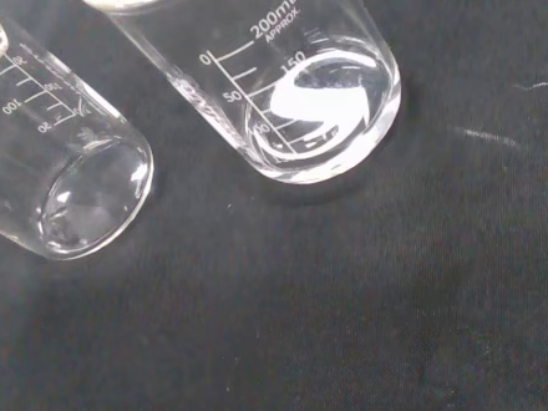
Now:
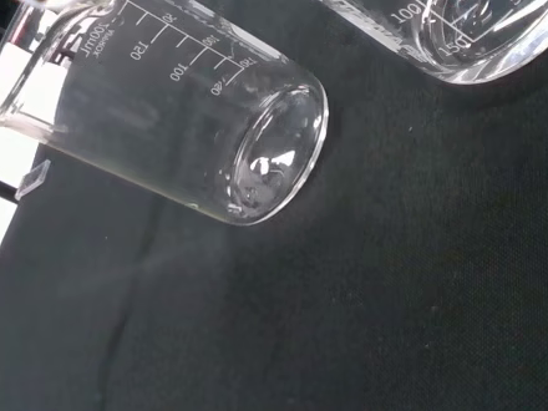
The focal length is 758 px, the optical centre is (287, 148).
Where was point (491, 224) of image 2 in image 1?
[290, 299]
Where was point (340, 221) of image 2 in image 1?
[157, 272]
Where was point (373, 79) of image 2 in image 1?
[198, 152]
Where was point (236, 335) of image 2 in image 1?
[38, 361]
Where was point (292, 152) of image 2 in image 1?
[113, 200]
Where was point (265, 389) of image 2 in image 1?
out of view
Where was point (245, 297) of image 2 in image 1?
[51, 326]
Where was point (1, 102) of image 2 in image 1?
out of view
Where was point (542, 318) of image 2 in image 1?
[322, 377]
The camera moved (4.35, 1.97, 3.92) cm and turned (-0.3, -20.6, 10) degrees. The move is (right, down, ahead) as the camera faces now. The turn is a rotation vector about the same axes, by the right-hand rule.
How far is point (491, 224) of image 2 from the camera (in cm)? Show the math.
Match in image 1: (290, 299)
Lens distortion: small
Corrected for the turn = (290, 299) rotated by (0.3, 20.6, -10) degrees = (603, 278)
Parallax in x = 603 - 491 = 112 px
Pixels from centre = 603 - 287 = 316 px
Depth = (focal length · move right - pixels from centre · move ahead) / parallax = (758 · 4.35 - 316 · 3.92) / 112 = (3297.3 - 1238.72) / 112 = 2058.58 / 112 = 18.4 cm
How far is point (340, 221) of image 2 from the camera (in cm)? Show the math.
Match in image 1: (157, 272)
Lens distortion: small
Corrected for the turn = (157, 272) rotated by (0.3, 20.6, -10) degrees = (455, 266)
Parallax in x = 455 - 340 = 115 px
Pixels from centre = 455 - 287 = 168 px
Depth = (focal length · move right - pixels from centre · move ahead) / parallax = (758 · 4.35 - 168 · 3.92) / 115 = (3297.3 - 658.56) / 115 = 2638.74 / 115 = 22.9 cm
